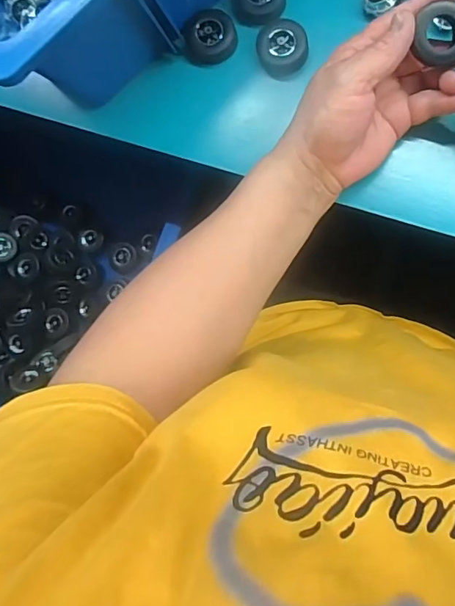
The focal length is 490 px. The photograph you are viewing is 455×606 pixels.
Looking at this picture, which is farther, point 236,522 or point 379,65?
point 379,65

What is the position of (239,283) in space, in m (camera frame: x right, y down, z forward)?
(0.009, -0.014, 0.313)

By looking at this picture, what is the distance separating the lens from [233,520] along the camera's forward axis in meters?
0.198

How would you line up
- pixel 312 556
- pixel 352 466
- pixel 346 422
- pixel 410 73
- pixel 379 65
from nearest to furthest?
1. pixel 312 556
2. pixel 352 466
3. pixel 346 422
4. pixel 379 65
5. pixel 410 73

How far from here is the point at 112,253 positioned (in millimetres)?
623

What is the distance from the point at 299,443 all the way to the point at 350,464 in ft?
0.075

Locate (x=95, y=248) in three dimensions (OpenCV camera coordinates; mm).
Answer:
(-159, -73, 631)

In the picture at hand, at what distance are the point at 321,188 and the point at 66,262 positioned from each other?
408 millimetres

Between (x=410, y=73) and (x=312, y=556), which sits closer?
(x=312, y=556)

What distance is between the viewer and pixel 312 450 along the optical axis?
0.721ft

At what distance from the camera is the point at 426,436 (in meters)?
0.236

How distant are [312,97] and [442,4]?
9.6 cm

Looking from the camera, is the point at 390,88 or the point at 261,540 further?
the point at 390,88

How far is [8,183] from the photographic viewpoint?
2.063 feet

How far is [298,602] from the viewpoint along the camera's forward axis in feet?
0.576

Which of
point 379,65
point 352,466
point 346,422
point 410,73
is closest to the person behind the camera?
point 352,466

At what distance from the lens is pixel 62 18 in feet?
0.868

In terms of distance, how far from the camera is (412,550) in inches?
7.50

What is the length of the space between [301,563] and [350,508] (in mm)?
30

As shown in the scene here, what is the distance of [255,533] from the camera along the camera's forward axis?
19.1 centimetres

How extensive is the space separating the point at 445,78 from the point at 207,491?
10.36 inches

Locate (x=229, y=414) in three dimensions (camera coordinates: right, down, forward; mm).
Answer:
(3, 50, 245)

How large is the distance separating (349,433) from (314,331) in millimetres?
199
